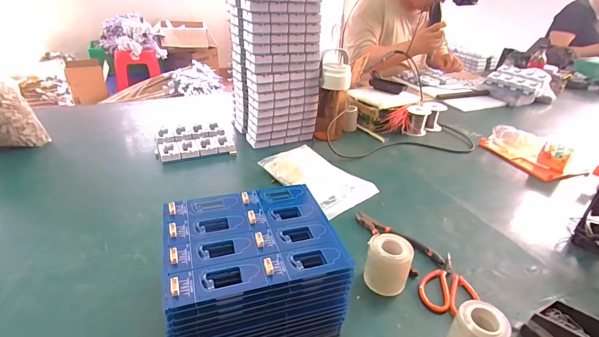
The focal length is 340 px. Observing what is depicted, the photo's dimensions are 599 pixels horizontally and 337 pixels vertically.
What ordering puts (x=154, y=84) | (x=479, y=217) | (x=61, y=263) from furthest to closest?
(x=154, y=84) > (x=479, y=217) > (x=61, y=263)

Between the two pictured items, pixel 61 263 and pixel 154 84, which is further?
pixel 154 84

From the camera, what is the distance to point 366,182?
69.0 centimetres

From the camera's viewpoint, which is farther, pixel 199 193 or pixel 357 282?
pixel 199 193

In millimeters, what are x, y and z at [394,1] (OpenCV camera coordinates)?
(381, -674, 1370)

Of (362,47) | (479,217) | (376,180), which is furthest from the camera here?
(362,47)

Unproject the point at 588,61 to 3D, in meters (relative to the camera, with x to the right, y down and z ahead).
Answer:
(1.277, -0.472, 1.500)

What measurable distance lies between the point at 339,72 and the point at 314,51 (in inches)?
3.15

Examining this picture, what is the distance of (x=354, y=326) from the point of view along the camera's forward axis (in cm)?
43.0

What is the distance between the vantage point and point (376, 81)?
1008mm

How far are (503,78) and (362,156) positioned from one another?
0.756m

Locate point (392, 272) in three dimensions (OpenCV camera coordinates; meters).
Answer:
(0.123, 0.137, 0.449)

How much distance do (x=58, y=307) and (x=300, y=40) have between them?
24.71 inches

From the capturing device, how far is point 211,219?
1.341ft

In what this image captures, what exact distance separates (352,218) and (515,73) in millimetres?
1047

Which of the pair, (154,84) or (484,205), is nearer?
(484,205)

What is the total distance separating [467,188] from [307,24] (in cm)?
48.6

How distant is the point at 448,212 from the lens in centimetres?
63.9

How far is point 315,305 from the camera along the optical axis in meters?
0.377

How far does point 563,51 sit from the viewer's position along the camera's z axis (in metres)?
1.626

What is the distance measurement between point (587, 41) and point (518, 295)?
226.7 cm

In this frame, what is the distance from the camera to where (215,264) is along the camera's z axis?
1.150 ft

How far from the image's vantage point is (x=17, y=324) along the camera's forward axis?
1.317 ft
